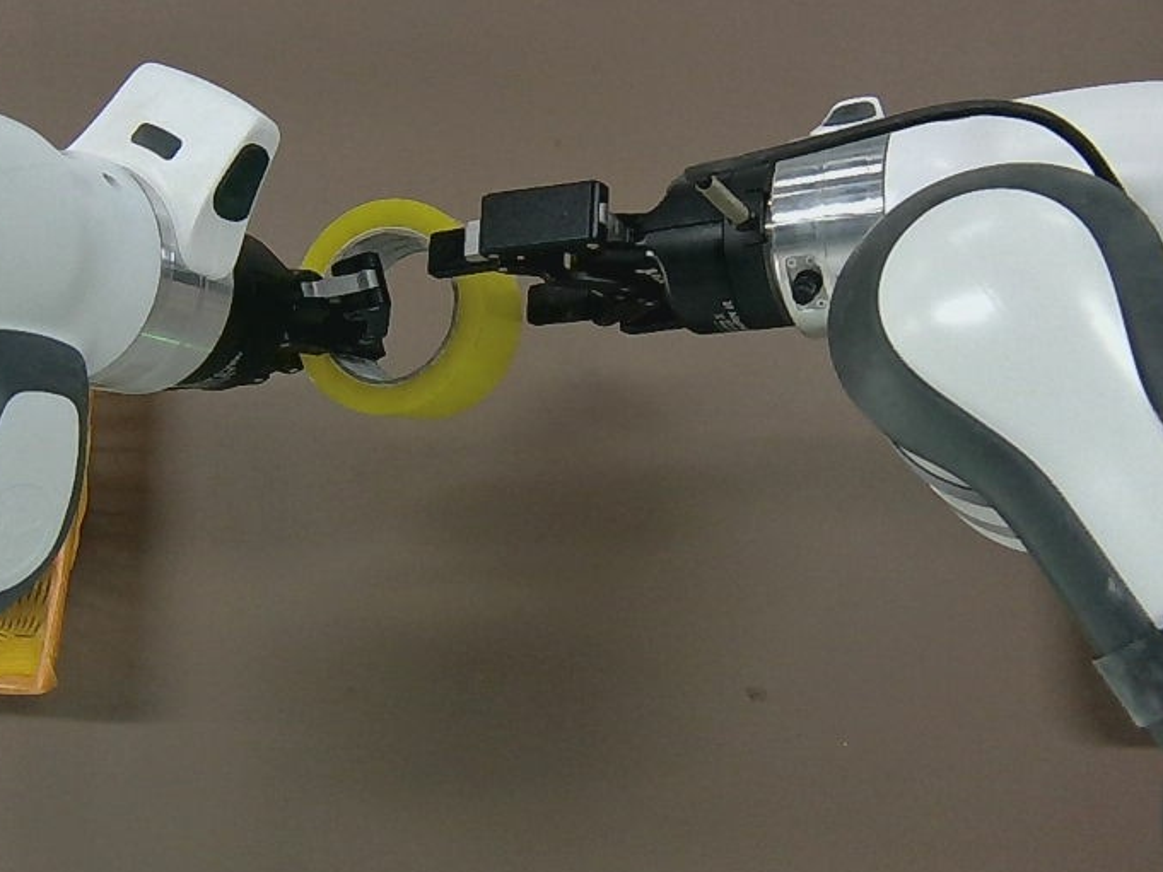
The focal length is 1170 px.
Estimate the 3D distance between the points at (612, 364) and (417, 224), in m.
0.288
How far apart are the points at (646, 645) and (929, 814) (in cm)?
23.5
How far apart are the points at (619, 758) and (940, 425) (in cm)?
54.9
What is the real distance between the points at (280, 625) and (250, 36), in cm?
44.0
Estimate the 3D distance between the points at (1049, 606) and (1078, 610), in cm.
57.0
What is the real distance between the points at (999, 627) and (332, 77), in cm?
63.6
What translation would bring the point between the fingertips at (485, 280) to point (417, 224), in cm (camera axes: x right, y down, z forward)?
-3.4, -2.7, -1.0
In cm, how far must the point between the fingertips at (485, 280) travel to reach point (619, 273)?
9.1
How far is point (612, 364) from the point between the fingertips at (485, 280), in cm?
26.3
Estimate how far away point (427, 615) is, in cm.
84.1
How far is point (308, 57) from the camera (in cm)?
87.9
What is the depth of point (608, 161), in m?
0.874
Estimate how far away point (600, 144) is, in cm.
87.5
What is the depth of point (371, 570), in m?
0.843
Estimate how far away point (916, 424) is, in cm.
34.9
